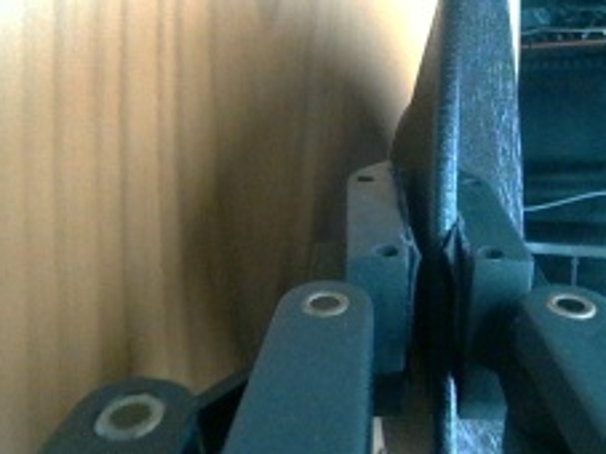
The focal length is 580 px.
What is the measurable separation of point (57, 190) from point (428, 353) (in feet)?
0.253

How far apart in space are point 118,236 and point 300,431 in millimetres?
87

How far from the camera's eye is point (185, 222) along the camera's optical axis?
14.7 centimetres

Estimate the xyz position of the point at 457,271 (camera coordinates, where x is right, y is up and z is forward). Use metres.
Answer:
(0.023, -0.007, 0.085)

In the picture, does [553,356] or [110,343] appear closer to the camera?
[553,356]

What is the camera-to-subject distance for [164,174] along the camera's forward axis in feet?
0.460

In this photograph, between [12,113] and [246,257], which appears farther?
[246,257]

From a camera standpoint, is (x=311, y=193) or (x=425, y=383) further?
(x=311, y=193)

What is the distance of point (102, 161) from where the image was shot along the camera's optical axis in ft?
0.413

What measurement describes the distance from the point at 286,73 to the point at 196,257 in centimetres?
6.6

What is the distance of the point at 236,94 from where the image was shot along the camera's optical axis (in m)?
0.160

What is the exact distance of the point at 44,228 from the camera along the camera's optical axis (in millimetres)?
116

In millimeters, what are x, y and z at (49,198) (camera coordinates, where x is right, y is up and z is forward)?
(-48, 5, 116)

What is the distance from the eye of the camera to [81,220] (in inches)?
4.82

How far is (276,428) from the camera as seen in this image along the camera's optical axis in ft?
0.179

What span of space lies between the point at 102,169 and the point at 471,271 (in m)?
0.082

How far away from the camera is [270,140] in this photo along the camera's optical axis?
0.571ft
